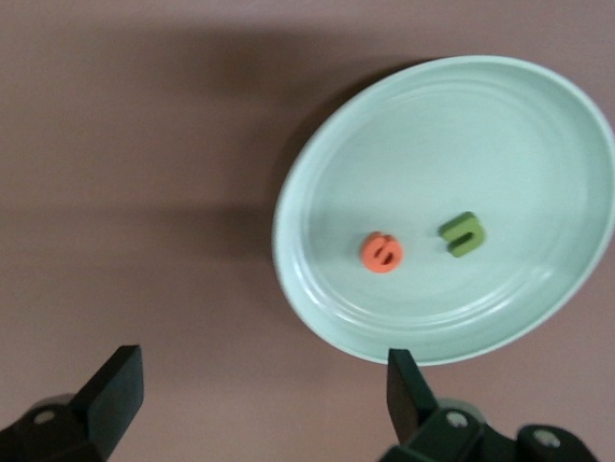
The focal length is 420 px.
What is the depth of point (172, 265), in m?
0.267
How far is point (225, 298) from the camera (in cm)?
28.0
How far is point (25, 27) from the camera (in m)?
0.205
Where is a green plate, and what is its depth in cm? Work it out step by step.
Pixel: (492, 138)
Edges: (284, 291), (610, 128)
Span in pixels = sqrt((610 - 284)^2 + (291 - 128)^2) = 364 px
True span: about 19.5 cm
Distance = focal length * true span / span in pixels = 420 * 19.5 / 364 = 22.5 cm
